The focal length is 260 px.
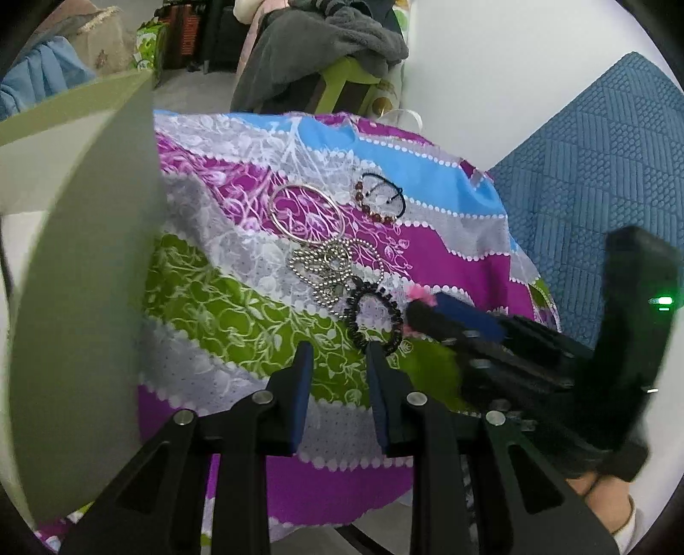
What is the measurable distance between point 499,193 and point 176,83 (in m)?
1.43

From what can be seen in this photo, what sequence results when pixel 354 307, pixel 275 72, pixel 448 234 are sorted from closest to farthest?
pixel 354 307, pixel 448 234, pixel 275 72

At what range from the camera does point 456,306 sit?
163 millimetres

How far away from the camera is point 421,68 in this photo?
0.56m

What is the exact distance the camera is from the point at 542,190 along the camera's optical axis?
0.29m

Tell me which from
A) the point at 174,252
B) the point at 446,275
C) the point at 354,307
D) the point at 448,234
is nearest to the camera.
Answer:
the point at 174,252

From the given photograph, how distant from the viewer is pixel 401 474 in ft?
0.47

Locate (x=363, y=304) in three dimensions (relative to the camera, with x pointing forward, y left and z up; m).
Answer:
(0.194, -0.018, -0.017)

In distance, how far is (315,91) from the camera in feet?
1.71

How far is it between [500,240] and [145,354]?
0.34 metres

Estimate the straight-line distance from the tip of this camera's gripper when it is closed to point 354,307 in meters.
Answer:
0.06

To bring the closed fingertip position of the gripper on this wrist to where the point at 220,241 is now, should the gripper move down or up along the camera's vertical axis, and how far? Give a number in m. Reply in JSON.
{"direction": "up", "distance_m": 0.060}

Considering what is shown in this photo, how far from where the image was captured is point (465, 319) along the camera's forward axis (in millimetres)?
148

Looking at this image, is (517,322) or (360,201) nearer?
(517,322)

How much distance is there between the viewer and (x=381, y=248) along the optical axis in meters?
0.23

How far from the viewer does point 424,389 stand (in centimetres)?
18.1

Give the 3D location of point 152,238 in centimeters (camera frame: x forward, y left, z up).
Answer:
(13.2, 11.5, 2.7)

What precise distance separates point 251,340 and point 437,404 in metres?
0.11

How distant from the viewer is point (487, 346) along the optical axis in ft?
0.37

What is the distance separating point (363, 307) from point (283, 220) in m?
0.09

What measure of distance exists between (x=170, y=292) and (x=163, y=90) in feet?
4.37

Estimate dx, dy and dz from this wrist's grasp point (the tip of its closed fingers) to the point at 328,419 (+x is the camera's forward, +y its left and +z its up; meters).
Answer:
(0.010, 0.005, -0.046)

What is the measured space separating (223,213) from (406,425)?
0.554ft

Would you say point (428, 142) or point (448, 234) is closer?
point (448, 234)

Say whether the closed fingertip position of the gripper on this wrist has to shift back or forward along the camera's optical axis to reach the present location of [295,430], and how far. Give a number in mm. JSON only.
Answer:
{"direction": "back", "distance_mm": 60}

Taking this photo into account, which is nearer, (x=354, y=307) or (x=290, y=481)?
(x=290, y=481)

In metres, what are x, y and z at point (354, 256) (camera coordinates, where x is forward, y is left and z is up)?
(0.210, -0.013, 0.020)
